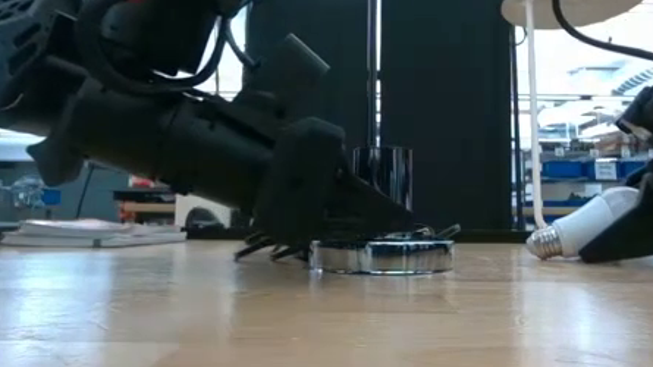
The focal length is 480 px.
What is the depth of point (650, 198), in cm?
32.9
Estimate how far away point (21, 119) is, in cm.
27.5
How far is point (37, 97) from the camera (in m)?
0.273
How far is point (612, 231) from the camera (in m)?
0.345
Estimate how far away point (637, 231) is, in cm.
33.8
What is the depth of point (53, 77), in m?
0.280
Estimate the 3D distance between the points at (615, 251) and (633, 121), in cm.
10.1
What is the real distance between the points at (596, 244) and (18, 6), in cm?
41.3
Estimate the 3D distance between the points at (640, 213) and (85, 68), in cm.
38.3
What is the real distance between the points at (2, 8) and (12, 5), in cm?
0.8
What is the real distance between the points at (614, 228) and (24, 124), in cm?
39.0
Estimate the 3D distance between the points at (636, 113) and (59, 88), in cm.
39.5
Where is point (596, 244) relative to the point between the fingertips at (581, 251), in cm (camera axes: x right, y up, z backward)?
-0.8, 1.3, 4.2
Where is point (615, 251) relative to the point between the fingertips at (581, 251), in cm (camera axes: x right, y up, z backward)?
0.3, 0.9, 4.9
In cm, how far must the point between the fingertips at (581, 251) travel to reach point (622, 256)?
5.2
